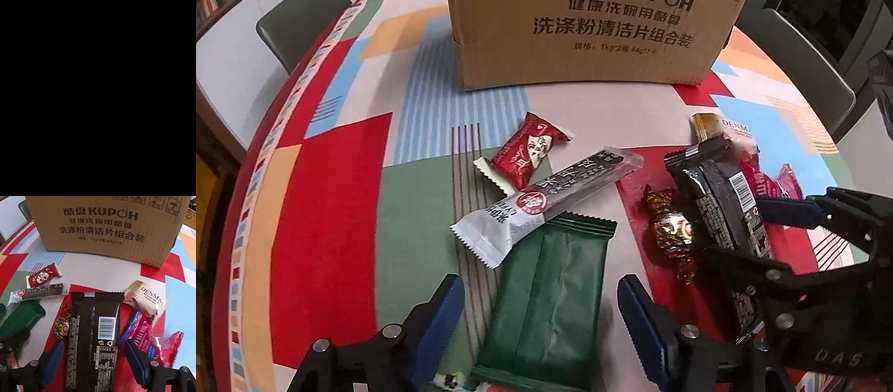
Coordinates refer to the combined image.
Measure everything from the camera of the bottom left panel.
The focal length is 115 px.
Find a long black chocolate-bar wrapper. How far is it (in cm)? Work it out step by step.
Position in the image: (94, 339)
Edge pixels: (68, 342), (118, 347)
Apparent span = √((118 - 68)² + (347 - 342)²) = 50 px
Physical span ≈ 5.3 cm
Depth = focal length × physical span / apparent span = 115 × 5.3 / 50 = 12.2 cm
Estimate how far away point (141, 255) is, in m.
0.160
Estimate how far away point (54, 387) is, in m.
0.117
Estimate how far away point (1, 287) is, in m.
0.188
